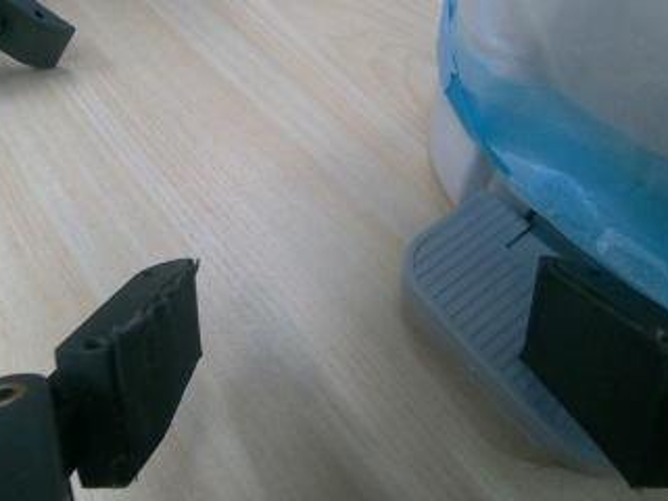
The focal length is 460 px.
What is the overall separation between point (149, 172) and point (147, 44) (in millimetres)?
74

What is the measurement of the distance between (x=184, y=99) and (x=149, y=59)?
0.099 feet

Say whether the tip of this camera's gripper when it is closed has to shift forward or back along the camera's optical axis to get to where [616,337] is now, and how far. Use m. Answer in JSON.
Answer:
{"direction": "back", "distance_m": 0.042}

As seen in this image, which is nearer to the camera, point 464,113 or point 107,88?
point 464,113

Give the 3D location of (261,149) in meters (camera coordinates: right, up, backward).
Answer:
(-0.026, 0.036, -0.161)

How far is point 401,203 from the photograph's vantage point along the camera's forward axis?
15.2 centimetres

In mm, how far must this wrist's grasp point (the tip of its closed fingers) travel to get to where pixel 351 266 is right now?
24

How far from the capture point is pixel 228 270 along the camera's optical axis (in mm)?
133

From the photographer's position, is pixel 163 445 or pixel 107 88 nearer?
pixel 163 445

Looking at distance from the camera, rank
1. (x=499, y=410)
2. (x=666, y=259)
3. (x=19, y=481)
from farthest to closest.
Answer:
(x=499, y=410), (x=666, y=259), (x=19, y=481)

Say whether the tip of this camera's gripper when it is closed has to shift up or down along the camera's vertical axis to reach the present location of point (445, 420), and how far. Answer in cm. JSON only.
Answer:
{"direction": "down", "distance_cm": 3.6}

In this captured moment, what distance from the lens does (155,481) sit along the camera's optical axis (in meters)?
0.102

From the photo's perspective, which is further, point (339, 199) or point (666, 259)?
point (339, 199)

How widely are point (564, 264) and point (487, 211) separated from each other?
1.02 inches

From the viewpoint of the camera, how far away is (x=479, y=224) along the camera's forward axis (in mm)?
110

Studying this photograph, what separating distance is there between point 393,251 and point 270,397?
57 mm

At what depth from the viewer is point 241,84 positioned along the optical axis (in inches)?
7.05

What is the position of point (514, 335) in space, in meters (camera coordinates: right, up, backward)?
(0.037, -0.017, -0.095)

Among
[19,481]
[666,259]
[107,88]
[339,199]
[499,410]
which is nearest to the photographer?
[19,481]

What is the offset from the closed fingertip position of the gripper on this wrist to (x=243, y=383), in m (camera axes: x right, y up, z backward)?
(-0.029, -0.027, -0.003)

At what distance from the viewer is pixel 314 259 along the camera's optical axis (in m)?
0.137

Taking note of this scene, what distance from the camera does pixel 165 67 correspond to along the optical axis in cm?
18.2

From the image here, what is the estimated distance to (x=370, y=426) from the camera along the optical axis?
11.2 cm

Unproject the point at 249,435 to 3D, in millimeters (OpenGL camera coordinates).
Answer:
(-20, -45, -109)

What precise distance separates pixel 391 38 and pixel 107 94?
0.401ft

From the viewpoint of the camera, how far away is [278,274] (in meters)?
0.133

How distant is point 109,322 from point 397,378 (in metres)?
0.076
